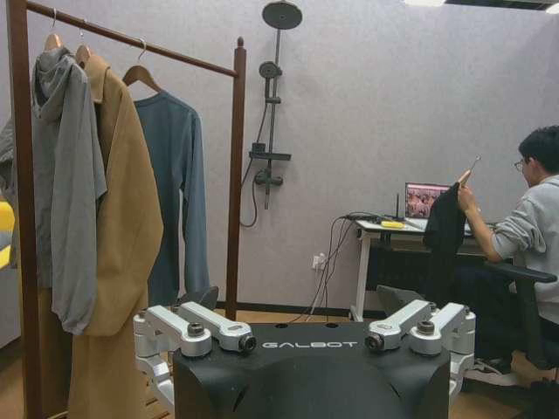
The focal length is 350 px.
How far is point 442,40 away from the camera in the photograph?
2287mm

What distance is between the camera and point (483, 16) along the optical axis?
226.9cm

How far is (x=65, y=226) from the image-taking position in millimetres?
838

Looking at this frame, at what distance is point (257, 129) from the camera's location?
235.1 centimetres

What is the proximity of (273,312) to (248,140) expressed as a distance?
1232 mm

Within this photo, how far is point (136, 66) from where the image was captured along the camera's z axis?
1.103 m

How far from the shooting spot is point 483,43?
2291mm

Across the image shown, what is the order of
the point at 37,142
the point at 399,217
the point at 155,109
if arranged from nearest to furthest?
the point at 37,142 → the point at 155,109 → the point at 399,217

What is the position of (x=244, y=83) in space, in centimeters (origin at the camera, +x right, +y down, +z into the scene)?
(-15.3, -54.3, 142.7)

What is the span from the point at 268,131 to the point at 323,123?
0.379 m

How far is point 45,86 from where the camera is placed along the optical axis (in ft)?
2.925

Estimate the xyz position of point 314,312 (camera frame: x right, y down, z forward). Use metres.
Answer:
(0.239, 0.717, 2.497)

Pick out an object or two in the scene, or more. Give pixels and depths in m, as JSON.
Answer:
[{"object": "garment", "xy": [179, 175], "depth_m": 1.107}]

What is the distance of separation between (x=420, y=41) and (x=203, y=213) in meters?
2.009

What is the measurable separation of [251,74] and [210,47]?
323 millimetres

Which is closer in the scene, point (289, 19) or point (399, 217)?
point (289, 19)

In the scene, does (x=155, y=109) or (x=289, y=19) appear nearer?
(x=155, y=109)

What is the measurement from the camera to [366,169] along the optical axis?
7.843 feet
